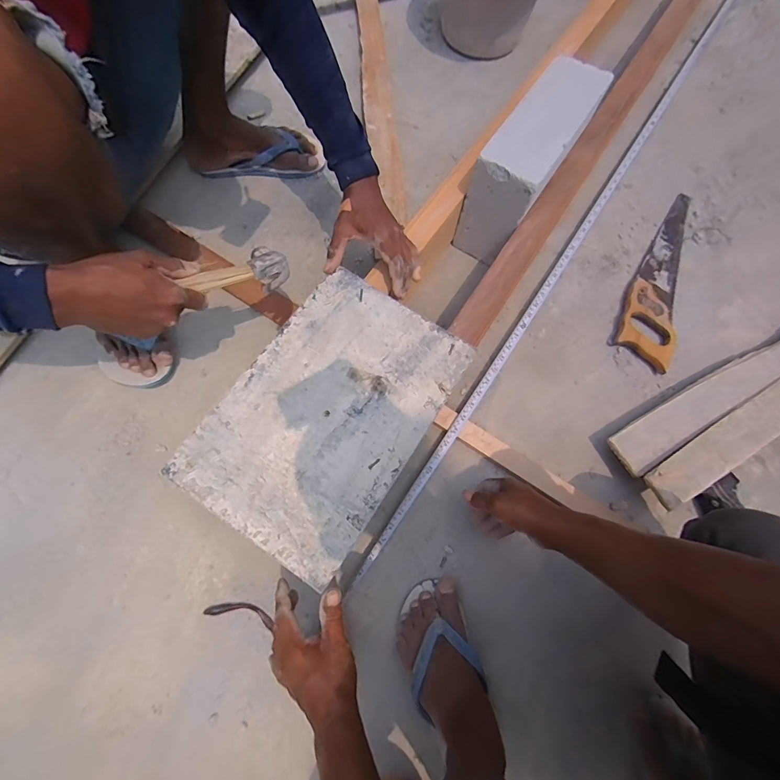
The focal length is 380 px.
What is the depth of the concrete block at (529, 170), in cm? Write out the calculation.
Edge pixels: (585, 62), (457, 249)
Actual span ≈ 39.9 cm
Apparent span = sqrt((585 - 457)^2 + (249 - 62)^2) = 227 px
Depth = focal length * actual span / apparent span = 380 * 39.9 / 227 = 66.8 cm
